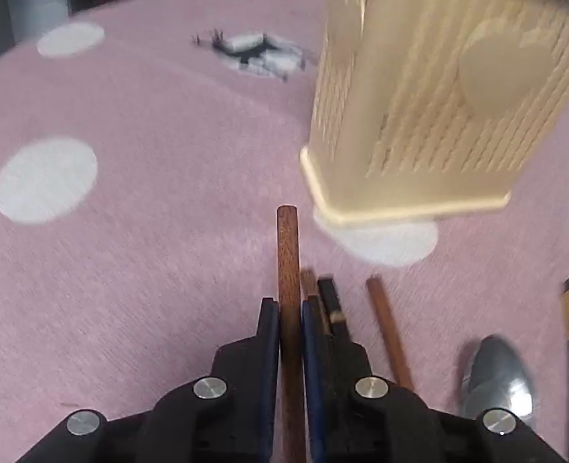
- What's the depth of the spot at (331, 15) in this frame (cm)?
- Looks like 16.7 centimetres.
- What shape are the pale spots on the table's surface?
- The pale spots are round.
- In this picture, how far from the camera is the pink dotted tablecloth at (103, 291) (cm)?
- Its depth is about 17.4 centimetres.
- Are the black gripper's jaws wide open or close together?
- Close together
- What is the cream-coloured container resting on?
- A pinkish surface with pale spots
